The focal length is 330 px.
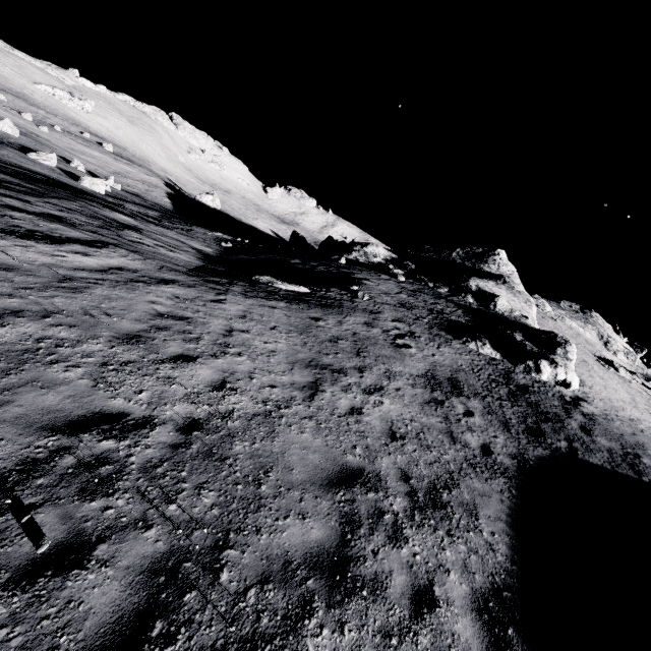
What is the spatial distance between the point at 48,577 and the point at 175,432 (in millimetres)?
2258

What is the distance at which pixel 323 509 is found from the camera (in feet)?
15.9

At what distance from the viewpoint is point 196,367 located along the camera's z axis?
6.86 meters

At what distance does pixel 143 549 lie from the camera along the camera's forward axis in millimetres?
3510

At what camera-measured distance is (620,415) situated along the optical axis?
688 inches

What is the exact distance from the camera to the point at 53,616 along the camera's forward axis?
2803 millimetres

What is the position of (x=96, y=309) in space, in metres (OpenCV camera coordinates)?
(-5.13, -0.35, 7.29)

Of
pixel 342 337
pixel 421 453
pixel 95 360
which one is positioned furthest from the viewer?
pixel 342 337

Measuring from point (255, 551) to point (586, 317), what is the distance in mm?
62959

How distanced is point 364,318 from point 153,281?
370 inches

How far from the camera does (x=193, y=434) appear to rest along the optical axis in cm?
530

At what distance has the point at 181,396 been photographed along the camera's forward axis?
5.94 meters

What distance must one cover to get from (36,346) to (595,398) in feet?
79.7

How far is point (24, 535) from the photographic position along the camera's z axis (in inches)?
128

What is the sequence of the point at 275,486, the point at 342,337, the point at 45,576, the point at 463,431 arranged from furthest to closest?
the point at 342,337 → the point at 463,431 → the point at 275,486 → the point at 45,576

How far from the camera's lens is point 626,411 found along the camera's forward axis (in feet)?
60.6

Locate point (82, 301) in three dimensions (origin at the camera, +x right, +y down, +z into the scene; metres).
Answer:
(-5.52, -0.54, 7.41)

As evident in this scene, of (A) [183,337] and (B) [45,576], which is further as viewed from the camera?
(A) [183,337]

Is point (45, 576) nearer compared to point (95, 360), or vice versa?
point (45, 576)

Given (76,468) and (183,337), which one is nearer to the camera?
(76,468)

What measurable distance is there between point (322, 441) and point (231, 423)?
1790 millimetres

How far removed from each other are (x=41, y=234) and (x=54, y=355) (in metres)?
6.49

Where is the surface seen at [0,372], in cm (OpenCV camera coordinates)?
(-486, 71, 487)
